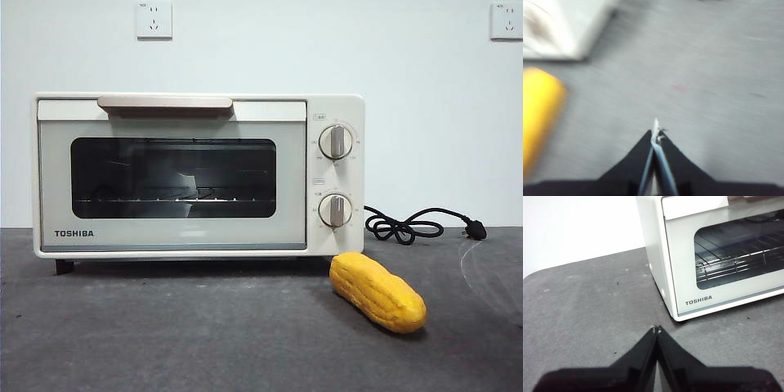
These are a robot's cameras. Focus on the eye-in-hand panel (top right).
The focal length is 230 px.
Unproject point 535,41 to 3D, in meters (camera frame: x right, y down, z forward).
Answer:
(-0.152, -0.072, 0.305)

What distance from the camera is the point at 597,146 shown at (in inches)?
9.57

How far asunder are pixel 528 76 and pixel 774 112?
276mm

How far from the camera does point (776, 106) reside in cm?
25.6

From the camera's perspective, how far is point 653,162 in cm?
11.1

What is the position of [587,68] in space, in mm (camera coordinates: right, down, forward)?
(-93, -42, 335)

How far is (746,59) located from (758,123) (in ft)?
0.354

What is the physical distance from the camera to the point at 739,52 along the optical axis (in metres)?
0.327

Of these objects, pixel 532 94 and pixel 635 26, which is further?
pixel 635 26

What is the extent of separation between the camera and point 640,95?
28.8 cm

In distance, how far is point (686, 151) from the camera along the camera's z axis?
22.9 centimetres

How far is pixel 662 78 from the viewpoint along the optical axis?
30.6cm

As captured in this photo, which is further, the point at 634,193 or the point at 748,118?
the point at 748,118

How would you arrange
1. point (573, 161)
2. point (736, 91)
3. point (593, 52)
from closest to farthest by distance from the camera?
point (573, 161) → point (736, 91) → point (593, 52)

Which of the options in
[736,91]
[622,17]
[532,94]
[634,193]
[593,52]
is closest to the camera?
[634,193]

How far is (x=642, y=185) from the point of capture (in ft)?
0.274

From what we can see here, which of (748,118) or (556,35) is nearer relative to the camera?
(748,118)

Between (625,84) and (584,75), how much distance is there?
0.205 feet

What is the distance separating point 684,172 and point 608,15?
41.3 cm

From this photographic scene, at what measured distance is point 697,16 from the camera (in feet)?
1.359

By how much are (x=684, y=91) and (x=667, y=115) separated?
41 millimetres

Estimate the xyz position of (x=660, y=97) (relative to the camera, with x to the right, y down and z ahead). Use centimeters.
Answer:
(0.8, -0.1, 28.2)

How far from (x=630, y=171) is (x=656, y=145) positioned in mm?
24
